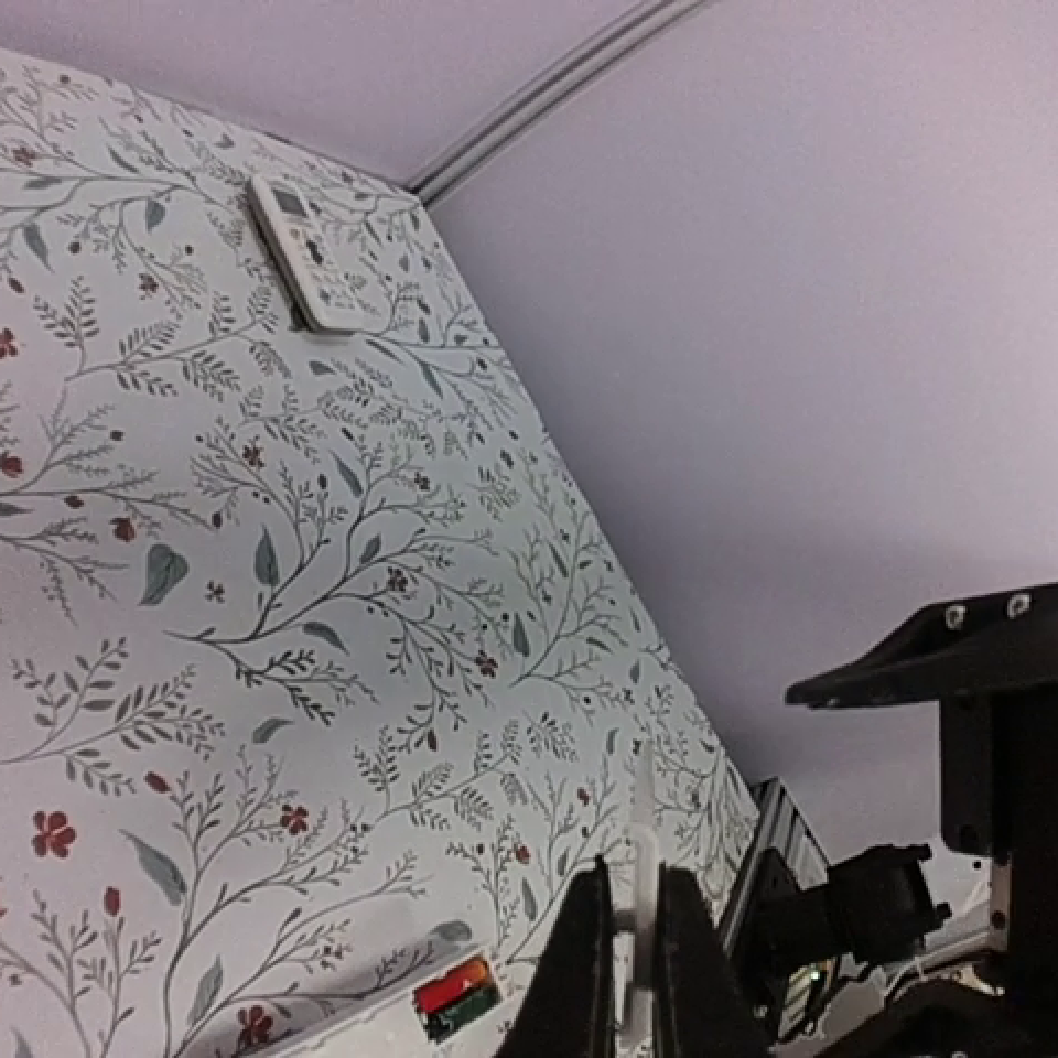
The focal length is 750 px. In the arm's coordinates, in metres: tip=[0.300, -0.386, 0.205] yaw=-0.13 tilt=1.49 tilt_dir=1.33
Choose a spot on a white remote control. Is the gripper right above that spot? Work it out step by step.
White remote control: pixel (316, 281)
Going straight down, the gripper lands at: (94, 1001)
Error right in the image ~ -0.105 m (measured in the arm's xy plane; from this camera angle, the point appears right of the landing spot)
Error up in the image ~ 0.393 m
Image right, in the arm's axes = (cos(yaw), sin(yaw)) = (cos(-0.13), sin(-0.13)) = (0.992, -0.130)
Image up, in the arm's axes = (-sin(yaw), cos(yaw)) = (0.130, 0.992)
Move = error right * image right + error up * image up = -0.105 * (0.992, -0.130) + 0.393 * (0.130, 0.992) = (-0.053, 0.404) m
Target = tip + move = (0.300, -0.386) + (-0.053, 0.404) = (0.247, 0.018) m
Length of the move = sqrt((-0.053)**2 + 0.404**2) = 0.407 m
Lined up (within 0.02 m)? 0.407 >= 0.02, so no
